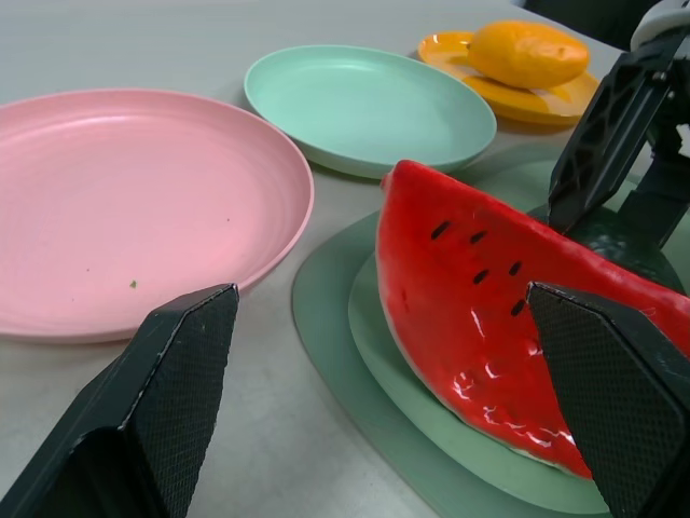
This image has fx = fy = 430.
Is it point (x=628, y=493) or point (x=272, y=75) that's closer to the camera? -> Point (x=628, y=493).
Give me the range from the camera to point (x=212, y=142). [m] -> Approx. 0.272 m.
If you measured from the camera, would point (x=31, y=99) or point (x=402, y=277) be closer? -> Point (x=402, y=277).
